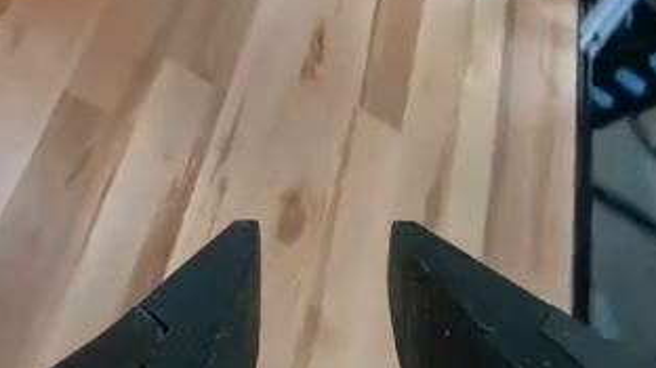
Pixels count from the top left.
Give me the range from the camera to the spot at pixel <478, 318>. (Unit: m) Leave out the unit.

0.076

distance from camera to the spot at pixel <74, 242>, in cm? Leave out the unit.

33.6

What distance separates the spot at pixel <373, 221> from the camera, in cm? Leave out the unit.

45.4

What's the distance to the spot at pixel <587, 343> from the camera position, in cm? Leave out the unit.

7.0

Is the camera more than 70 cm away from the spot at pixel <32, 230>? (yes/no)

no

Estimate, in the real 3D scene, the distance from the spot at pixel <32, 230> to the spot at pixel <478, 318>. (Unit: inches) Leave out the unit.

11.7

